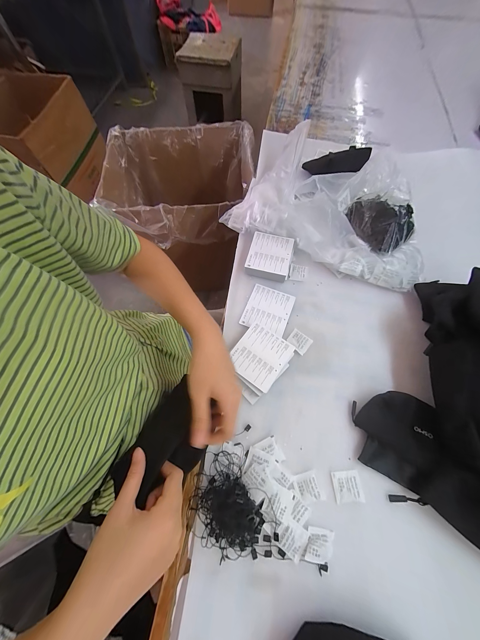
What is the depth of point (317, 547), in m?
0.299
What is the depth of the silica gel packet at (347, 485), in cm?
33.4
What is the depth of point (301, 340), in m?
0.420
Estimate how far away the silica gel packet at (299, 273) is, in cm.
48.2
